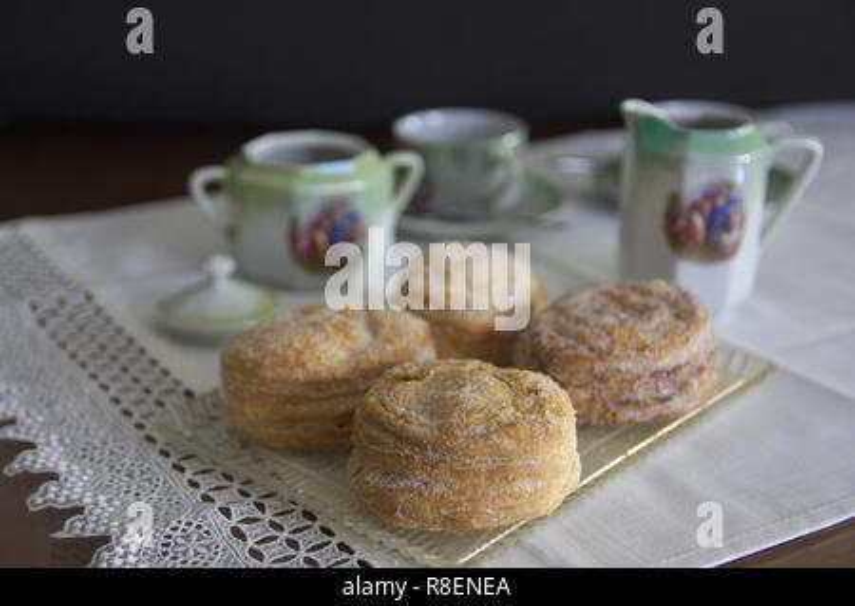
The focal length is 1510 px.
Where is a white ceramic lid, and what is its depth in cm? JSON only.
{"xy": [217, 303], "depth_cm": 71.0}
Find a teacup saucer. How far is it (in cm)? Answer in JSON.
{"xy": [498, 225], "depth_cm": 79.9}
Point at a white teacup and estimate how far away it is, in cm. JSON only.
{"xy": [466, 158], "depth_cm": 81.0}
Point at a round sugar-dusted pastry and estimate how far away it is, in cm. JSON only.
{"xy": [462, 445], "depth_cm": 55.8}
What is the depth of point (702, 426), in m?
0.631
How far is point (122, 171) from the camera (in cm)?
94.0
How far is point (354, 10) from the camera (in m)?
1.050
